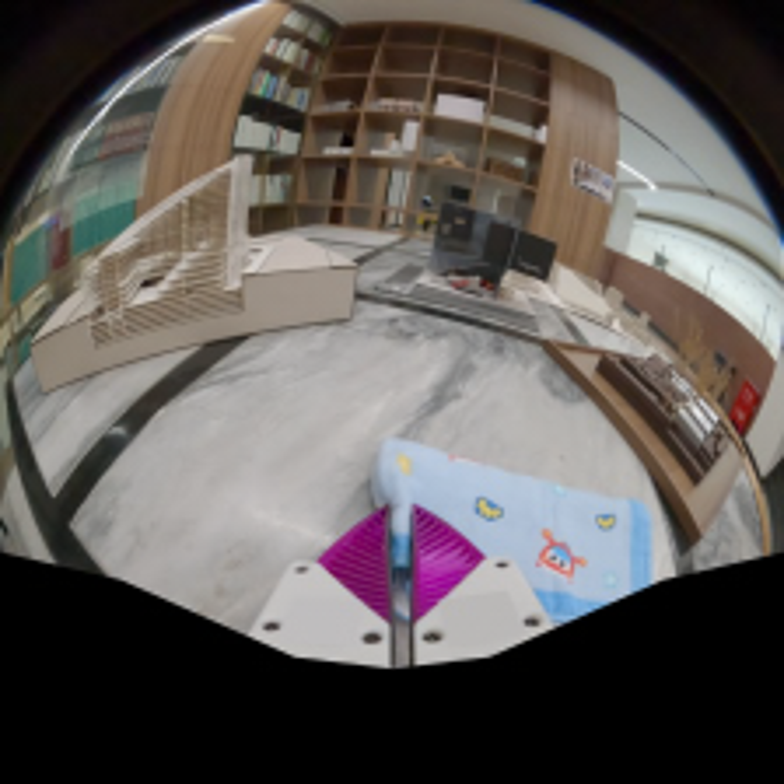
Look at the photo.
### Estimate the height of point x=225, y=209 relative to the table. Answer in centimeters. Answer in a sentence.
It's 17.5 centimetres up.

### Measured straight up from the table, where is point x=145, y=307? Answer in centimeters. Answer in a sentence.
It's 7.0 centimetres up.

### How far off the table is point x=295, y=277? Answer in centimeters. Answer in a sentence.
Its height is 7.6 centimetres.

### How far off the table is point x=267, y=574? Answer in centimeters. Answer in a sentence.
It's 0.0 centimetres up.

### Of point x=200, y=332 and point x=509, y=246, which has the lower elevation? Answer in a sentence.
It's point x=200, y=332.

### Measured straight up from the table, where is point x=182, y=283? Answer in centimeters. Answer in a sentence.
Its height is 9.0 centimetres.

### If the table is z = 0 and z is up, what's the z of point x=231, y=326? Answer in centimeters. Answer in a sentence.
Its height is 2.0 centimetres.

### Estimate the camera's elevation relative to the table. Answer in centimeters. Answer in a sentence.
The camera is at 18.8 centimetres.

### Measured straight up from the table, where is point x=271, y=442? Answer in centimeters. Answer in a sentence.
Its height is 0.0 centimetres.

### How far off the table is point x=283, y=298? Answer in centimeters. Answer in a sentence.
Its height is 4.7 centimetres.

